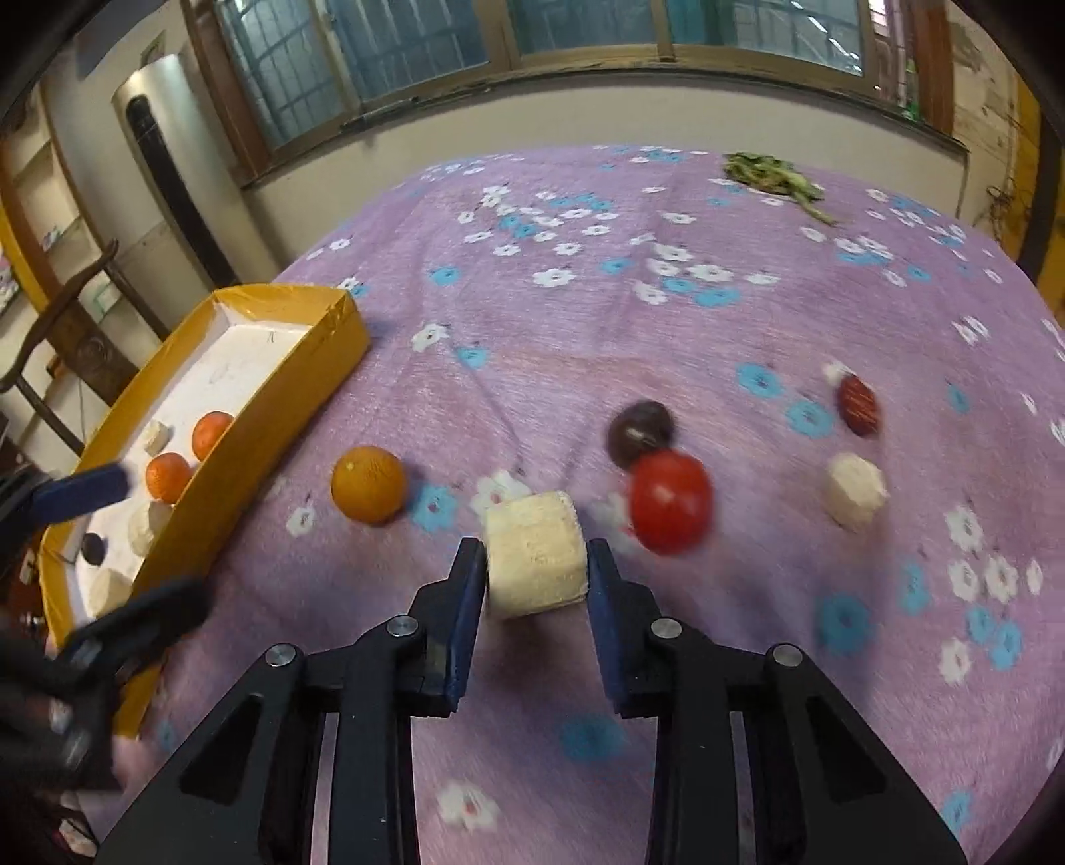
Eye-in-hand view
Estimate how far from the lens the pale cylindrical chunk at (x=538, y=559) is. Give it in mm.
The pale cylindrical chunk at (x=538, y=559) sits about 104 mm away.

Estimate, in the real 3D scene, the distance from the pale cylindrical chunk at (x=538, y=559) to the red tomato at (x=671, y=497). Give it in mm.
approx 44 mm

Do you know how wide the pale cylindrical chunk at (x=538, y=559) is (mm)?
Roughly 26 mm.

